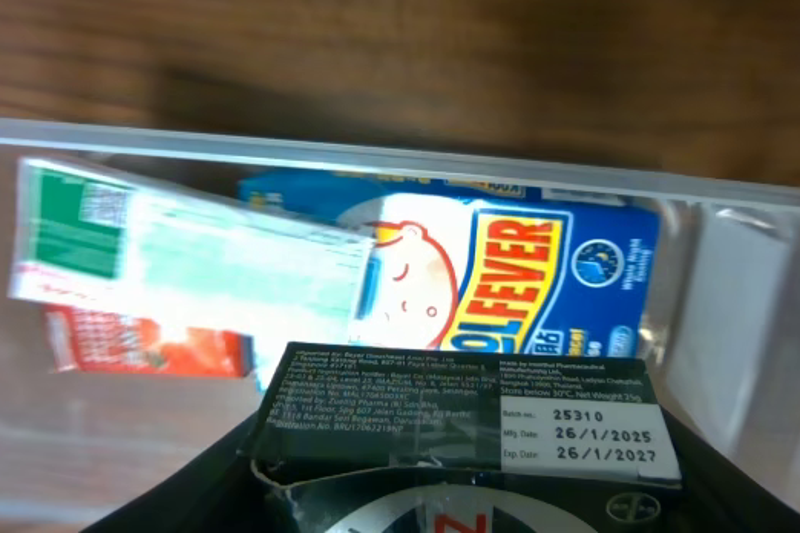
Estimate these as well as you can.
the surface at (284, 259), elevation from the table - 6.2 centimeters
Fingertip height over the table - 15.4 centimeters
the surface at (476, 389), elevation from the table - 16.5 centimeters
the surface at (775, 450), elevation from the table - 0.0 centimeters
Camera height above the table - 23.4 centimeters
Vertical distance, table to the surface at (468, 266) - 3.2 centimeters
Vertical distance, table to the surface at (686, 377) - 0.0 centimeters
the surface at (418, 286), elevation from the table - 3.2 centimeters
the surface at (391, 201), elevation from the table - 3.2 centimeters
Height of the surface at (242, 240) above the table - 6.2 centimeters
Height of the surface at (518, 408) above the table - 16.9 centimeters
